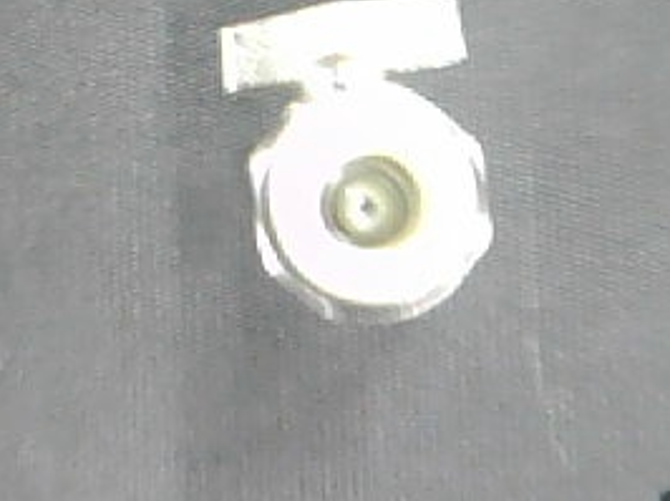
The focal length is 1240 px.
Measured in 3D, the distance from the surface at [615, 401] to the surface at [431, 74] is 9 cm.
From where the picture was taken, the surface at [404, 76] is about 30 cm away.
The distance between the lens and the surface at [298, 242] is 21 cm.
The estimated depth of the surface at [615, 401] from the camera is 29 cm.
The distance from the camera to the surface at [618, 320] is 29 cm.
